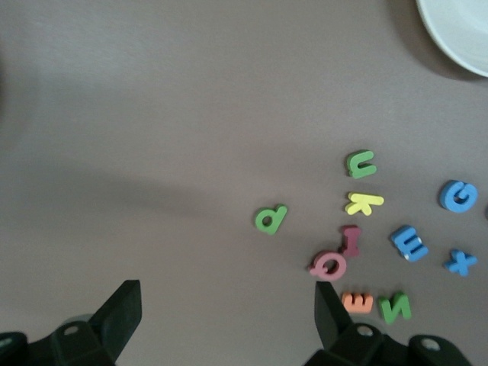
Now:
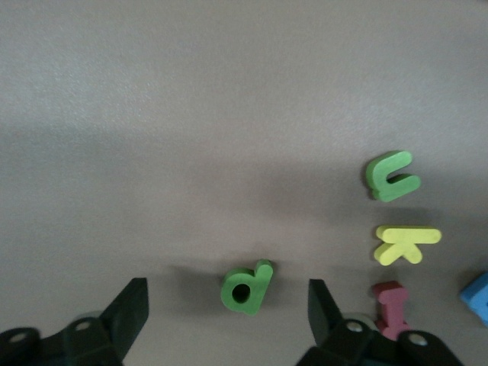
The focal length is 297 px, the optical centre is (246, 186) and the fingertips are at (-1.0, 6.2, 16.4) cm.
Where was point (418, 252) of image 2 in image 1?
[370, 209]
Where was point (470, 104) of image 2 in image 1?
[413, 127]
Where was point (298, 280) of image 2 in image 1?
[300, 218]
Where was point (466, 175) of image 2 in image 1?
[403, 168]
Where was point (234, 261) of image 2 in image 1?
[264, 203]
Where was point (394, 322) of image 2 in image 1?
[351, 247]
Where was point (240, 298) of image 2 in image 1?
[266, 224]
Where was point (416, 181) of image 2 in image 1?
[374, 168]
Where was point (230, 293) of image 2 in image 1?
[261, 220]
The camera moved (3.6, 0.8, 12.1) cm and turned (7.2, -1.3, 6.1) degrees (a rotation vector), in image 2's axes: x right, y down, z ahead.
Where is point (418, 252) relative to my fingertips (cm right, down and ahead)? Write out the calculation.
In image 1: (370, 209)
Lens distortion: small
Corrected for the turn = (370, 209) rotated by (-7.2, 1.3, -6.1) degrees = (384, 233)
Shift in x = 384 - 418 = -34 px
Pixels from centre = 384 - 246 = 138 px
Depth = (focal length * move right - pixels from centre * move ahead) / shift = (297 * 3.6 - 138 * 12.1) / (-34) = (1069.2 - 1669.8) / (-34) = -600.6 / (-34) = 17.7 cm
Right of the camera: about 10.5 cm
Down from the camera: about 4.0 cm
Offset = (right, down, depth) - fingertips = (10.5, 4.0, 17.7) - (-1.0, 6.2, 16.4) = (11.5, -2.2, 1.3) cm
Between the fingers? no
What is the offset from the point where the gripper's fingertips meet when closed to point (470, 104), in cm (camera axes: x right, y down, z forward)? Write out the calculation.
In image 1: (413, 127)
Lens distortion: small
Corrected for the turn = (413, 127) rotated by (-7.2, 1.3, -6.1) degrees = (413, 147)
Shift in x = 413 - 470 = -57 px
Pixels from centre = 413 - 246 = 167 px
Depth = (focal length * move right - pixels from centre * move ahead) / shift = (297 * 3.6 - 167 * 12.1) / (-57) = (1069.2 - 2020.7) / (-57) = -951.5 / (-57) = 16.7 cm
Right of the camera: about 12.8 cm
Down from the camera: about -4.7 cm
Offset = (right, down, depth) - fingertips = (12.8, -4.7, 16.7) - (-1.0, 6.2, 16.4) = (13.8, -10.9, 0.3) cm
Between the fingers? no
